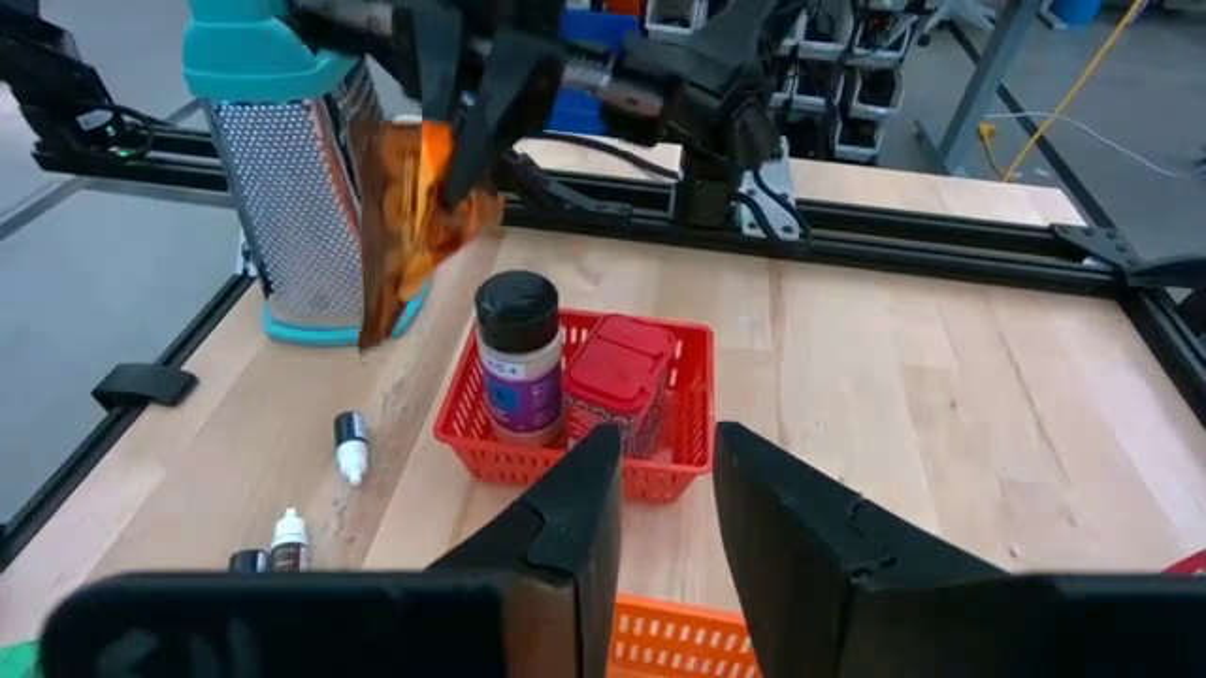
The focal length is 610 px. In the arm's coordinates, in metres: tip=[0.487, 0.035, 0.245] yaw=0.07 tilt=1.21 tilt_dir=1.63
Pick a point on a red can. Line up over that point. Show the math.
Red can: at (617, 368)
Where the gripper would land: below the image
Gap right in the image ~ 0.001 m
Gap up in the image ~ 0.169 m
Image right, in the arm's axes = (cos(yaw), sin(yaw)) = (cos(0.07), sin(0.07)) = (0.998, 0.070)
Image up, in the arm's axes = (-sin(yaw), cos(yaw)) = (-0.070, 0.998)
Move = gap right * image right + gap up * image up = 0.001 * (0.998, 0.070) + 0.169 * (-0.070, 0.998) = (-0.011, 0.169) m
New position = tip + move = (0.487, 0.035) + (-0.011, 0.169) = (0.476, 0.204) m
Distance to move = sqrt((-0.011)**2 + 0.169**2) = 0.169 m
Already lined up (within 0.02 m)? 0.169 >= 0.02, so no
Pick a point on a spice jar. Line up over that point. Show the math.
Spice jar: at (517, 349)
Where the gripper would land: below the image
Gap right in the image ~ -0.051 m
Gap up in the image ~ 0.160 m
Image right, in the arm's axes = (cos(yaw), sin(yaw)) = (cos(0.07), sin(0.07)) = (0.998, 0.070)
Image up, in the arm's axes = (-sin(yaw), cos(yaw)) = (-0.070, 0.998)
Move = gap right * image right + gap up * image up = -0.051 * (0.998, 0.070) + 0.160 * (-0.070, 0.998) = (-0.062, 0.156) m
New position = tip + move = (0.487, 0.035) + (-0.062, 0.156) = (0.425, 0.191) m
Distance to move = sqrt((-0.062)**2 + 0.156**2) = 0.168 m
Already lined up (within 0.02 m)? 0.168 >= 0.02, so no
